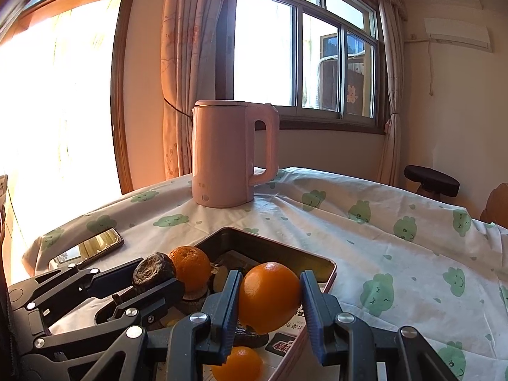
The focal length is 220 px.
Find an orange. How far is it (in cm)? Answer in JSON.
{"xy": [269, 289], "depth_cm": 10.1}
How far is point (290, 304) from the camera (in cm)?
10.2
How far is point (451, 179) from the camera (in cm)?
153.9
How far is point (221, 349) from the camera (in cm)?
6.7
